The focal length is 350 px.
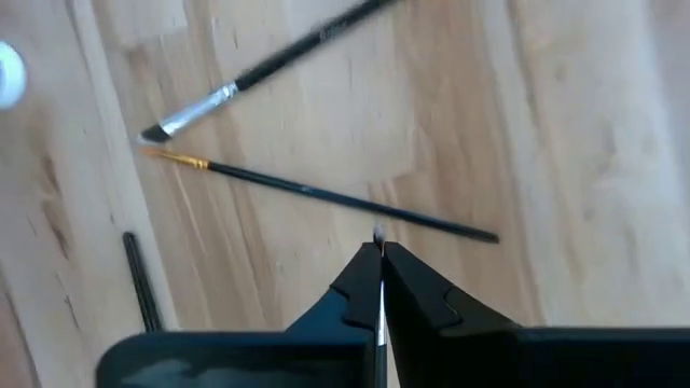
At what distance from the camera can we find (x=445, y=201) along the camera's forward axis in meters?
0.144

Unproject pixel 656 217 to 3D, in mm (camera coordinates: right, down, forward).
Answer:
(117, 9, 133)

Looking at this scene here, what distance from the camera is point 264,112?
153 millimetres

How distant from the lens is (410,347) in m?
0.072

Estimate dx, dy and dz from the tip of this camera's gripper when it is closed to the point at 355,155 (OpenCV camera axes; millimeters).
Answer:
(-9, -35, 39)

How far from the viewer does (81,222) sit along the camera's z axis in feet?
0.559

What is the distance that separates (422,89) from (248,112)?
7.5 cm

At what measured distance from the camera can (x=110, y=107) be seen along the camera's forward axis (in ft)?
0.536

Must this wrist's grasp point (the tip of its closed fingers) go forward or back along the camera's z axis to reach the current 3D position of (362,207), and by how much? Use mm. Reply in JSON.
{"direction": "forward", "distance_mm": 39}

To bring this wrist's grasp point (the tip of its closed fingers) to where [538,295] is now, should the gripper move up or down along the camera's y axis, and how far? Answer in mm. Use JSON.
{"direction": "down", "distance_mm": 23}

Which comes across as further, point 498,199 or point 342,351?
point 498,199

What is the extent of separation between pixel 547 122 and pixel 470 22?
0.050 m

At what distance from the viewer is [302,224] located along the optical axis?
0.506 feet

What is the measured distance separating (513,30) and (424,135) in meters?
0.053

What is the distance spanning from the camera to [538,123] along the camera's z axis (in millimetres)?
137

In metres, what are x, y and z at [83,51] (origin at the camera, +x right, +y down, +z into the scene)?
(-0.127, -0.068, 0.163)

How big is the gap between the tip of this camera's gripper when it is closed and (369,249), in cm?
1.4

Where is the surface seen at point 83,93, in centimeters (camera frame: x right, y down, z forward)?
(-12.8, -4.8, 16.5)

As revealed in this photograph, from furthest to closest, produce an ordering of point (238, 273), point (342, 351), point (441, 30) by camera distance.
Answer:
point (238, 273)
point (441, 30)
point (342, 351)

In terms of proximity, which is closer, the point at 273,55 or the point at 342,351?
the point at 342,351

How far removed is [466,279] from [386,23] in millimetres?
111

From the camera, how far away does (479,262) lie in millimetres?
144

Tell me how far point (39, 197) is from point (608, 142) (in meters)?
0.259

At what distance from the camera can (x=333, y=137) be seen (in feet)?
0.490

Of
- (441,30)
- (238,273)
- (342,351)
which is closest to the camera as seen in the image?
(342,351)

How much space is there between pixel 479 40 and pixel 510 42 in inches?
0.47
